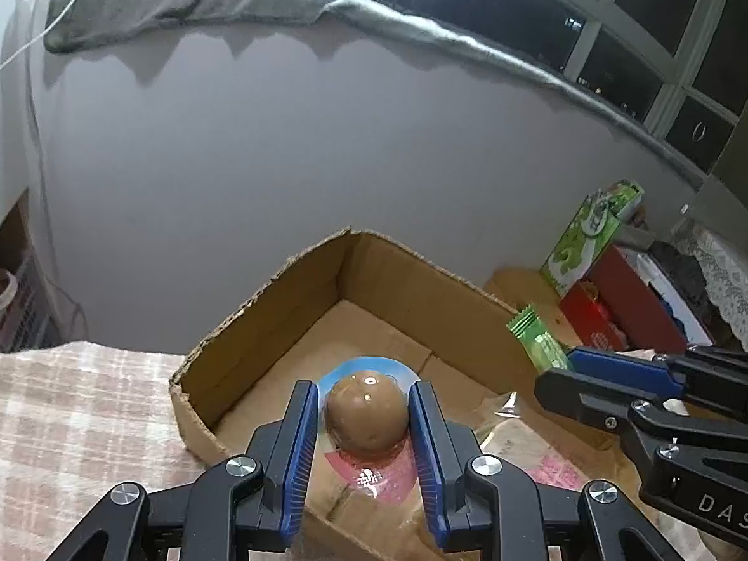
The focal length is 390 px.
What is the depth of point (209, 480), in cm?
7.1
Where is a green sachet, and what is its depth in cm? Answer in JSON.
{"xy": [528, 326], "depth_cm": 15.5}
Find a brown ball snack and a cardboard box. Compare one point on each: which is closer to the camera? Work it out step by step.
Brown ball snack: at (365, 407), depth ≈ 10.8 cm
Cardboard box: at (358, 295), depth ≈ 28.3 cm
Depths: 10.8 < 28.3
Closer: brown ball snack
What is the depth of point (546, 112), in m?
0.59
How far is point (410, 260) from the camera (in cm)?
25.4
